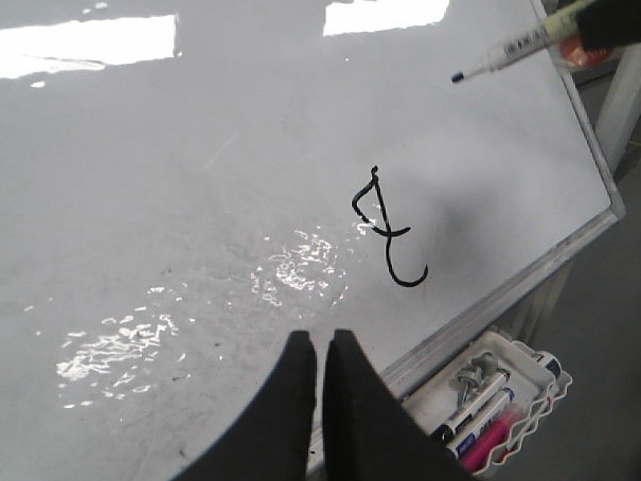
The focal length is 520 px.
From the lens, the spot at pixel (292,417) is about 0.080 m away.
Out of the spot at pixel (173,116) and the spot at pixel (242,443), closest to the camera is the spot at pixel (242,443).
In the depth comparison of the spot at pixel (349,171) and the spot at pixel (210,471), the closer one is the spot at pixel (210,471).
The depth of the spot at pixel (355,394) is 0.087 m.
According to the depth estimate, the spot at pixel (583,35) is 0.278 m from the camera.
